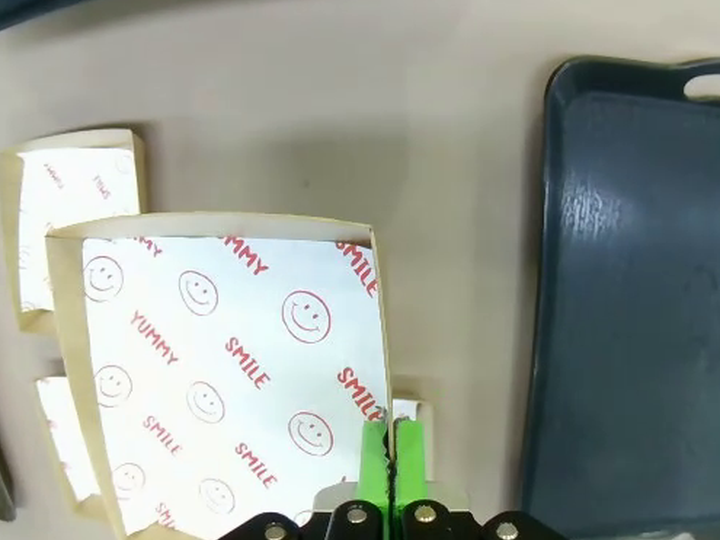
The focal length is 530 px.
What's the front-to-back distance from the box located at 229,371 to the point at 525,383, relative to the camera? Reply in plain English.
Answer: Around 186mm deeper.
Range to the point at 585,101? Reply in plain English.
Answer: Roughly 303mm from the viewpoint.
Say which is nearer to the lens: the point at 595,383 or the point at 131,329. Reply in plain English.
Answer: Looks like the point at 131,329.
